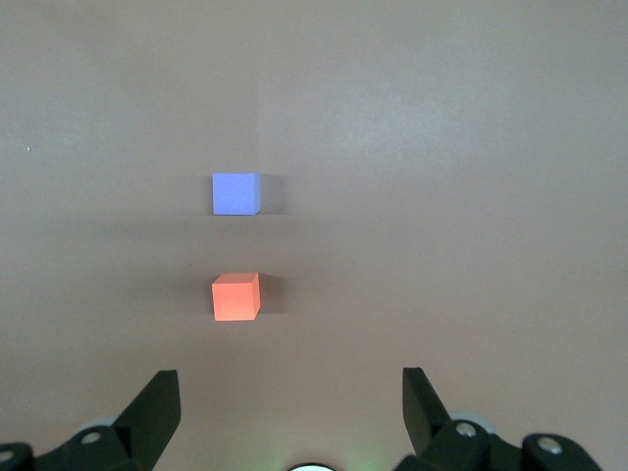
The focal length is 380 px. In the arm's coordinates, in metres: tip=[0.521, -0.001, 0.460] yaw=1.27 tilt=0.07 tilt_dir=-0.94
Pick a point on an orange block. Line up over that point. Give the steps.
Orange block: pixel (234, 289)
Where the gripper would land: (319, 224)
Gap right in the picture ≈ -0.129 m
Gap up in the picture ≈ -0.092 m
Picture right, in the arm's axes = (cos(yaw), sin(yaw)) = (cos(1.27), sin(1.27)) = (0.296, 0.955)
Picture up, in the arm's axes = (-sin(yaw), cos(yaw)) = (-0.955, 0.296)
Move = gap right × picture right + gap up × picture up = -0.129 × (0.296, 0.955) + (-0.092) × (-0.955, 0.296) = (0.050, -0.150) m
Target = tip + move = (0.521, -0.001) + (0.050, -0.150) = (0.571, -0.151) m
Length of the move = √(0.050² + (-0.150)²) = 0.158 m
Lined up already (within 0.02 m)? 0.158 ≥ 0.02, so no
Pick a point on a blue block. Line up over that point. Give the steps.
Blue block: pixel (236, 190)
Where the gripper would land: (319, 224)
Gap right in the picture ≈ -0.116 m
Gap up in the picture ≈ 0.059 m
Picture right, in the arm's axes = (cos(yaw), sin(yaw)) = (cos(1.27), sin(1.27)) = (0.296, 0.955)
Picture up, in the arm's axes = (-sin(yaw), cos(yaw)) = (-0.955, 0.296)
Move = gap right × picture right + gap up × picture up = -0.116 × (0.296, 0.955) + 0.059 × (-0.955, 0.296) = (-0.091, -0.093) m
Target = tip + move = (0.521, -0.001) + (-0.091, -0.093) = (0.430, -0.094) m
Length of the move = √((-0.091)² + (-0.093)²) = 0.130 m
Lined up already (within 0.02 m)? 0.130 ≥ 0.02, so no
